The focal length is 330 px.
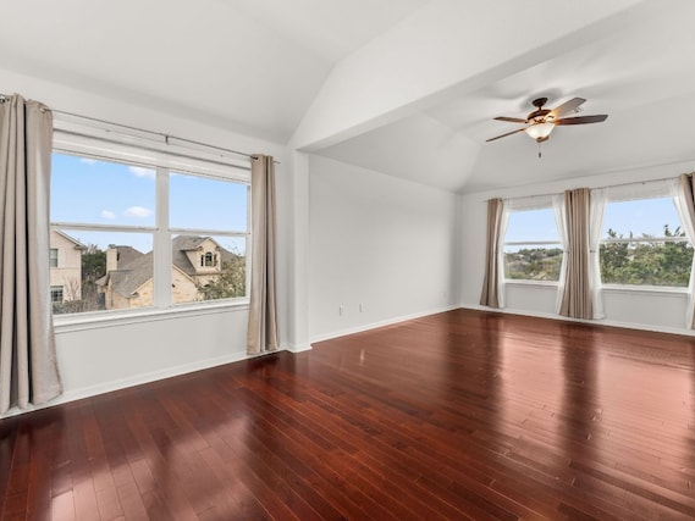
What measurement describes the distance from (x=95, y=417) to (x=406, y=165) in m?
5.09

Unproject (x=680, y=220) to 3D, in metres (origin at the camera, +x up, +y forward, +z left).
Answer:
(0.62, 5.03, -5.11)

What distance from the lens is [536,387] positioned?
3.04 m

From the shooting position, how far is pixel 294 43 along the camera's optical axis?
3110 millimetres

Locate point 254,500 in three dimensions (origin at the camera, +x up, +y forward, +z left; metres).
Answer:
(-1.19, 1.64, 0.46)

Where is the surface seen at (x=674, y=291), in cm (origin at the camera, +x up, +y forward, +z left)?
(-48, 511, -509)

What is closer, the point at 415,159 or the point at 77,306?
the point at 77,306

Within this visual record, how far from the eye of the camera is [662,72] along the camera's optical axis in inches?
137

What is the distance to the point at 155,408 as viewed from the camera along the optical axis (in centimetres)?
263

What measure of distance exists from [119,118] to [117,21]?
2.50ft

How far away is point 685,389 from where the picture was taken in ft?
9.68

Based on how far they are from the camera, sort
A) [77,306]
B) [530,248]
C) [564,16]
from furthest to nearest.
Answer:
[530,248] → [77,306] → [564,16]

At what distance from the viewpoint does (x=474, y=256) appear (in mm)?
7290

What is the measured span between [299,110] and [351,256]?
7.36 ft

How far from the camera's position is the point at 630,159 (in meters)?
5.19

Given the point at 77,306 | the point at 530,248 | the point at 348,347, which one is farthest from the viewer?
the point at 530,248

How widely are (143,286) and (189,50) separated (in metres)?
2.20

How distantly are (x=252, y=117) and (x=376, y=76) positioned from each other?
4.80 feet

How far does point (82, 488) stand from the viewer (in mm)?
1726

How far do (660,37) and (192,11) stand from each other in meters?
3.98

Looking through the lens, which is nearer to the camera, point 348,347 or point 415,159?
point 348,347

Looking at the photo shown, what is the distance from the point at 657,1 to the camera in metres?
1.64

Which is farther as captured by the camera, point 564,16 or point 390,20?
point 390,20
